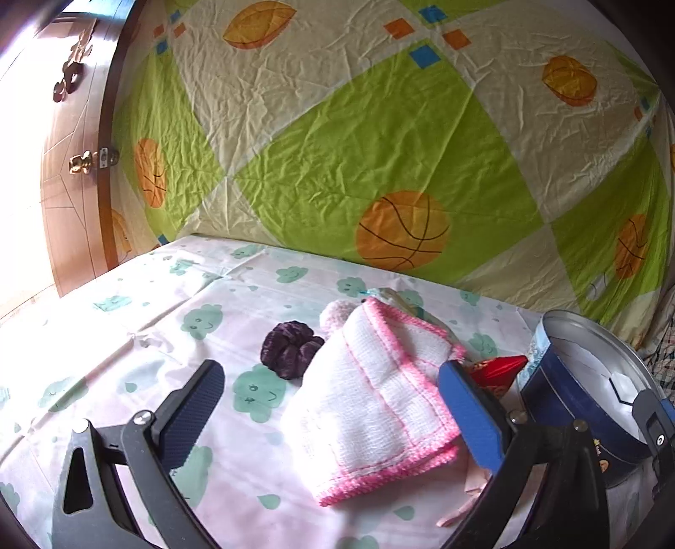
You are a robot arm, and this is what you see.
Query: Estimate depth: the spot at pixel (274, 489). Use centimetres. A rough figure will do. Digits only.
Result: 12
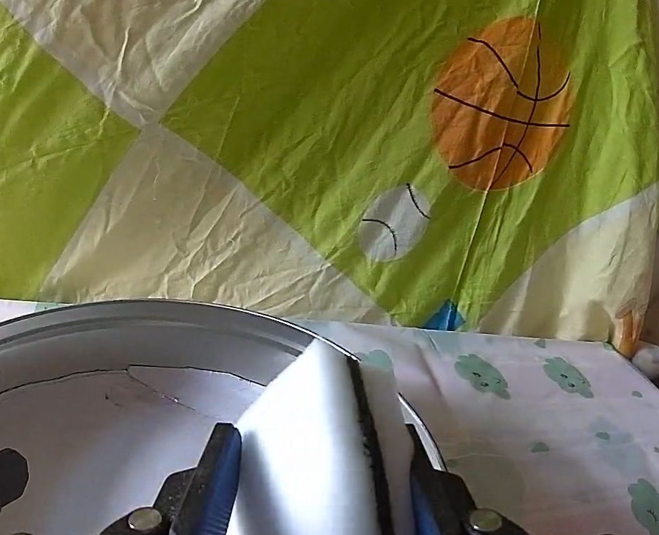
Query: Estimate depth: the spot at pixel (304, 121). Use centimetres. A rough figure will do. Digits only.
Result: 35
